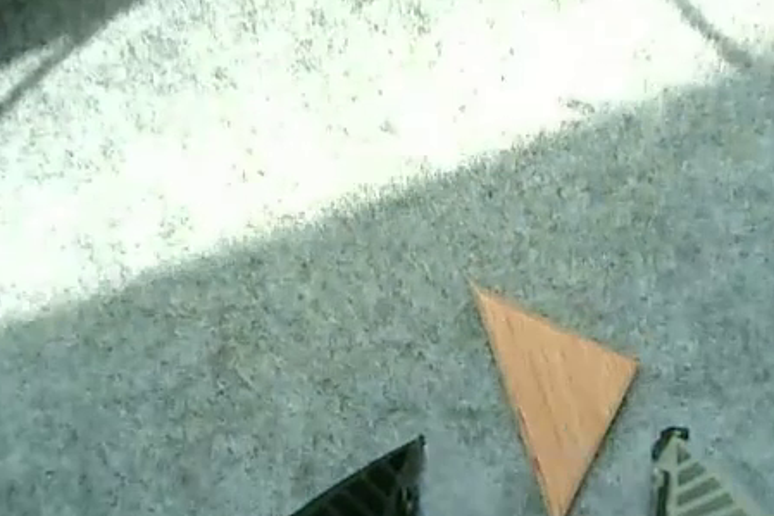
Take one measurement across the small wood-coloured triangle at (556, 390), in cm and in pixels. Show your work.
True span ≈ 2.6 cm
Endpoints: (512, 406), (637, 363)
Span in pixels = √((637 − 512)² + (406 − 363)²) = 132 px
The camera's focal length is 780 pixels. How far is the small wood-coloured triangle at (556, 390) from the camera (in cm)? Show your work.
Distance from the camera = focal length × true span / span in pixels = 780 × 2.6 / 132 = 15.4 cm
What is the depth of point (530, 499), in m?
0.158
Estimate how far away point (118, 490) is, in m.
0.174
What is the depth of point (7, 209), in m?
0.178
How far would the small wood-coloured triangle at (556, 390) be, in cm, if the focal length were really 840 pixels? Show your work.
Distance from the camera = focal length × true span / span in pixels = 840 × 2.6 / 132 = 16.5 cm
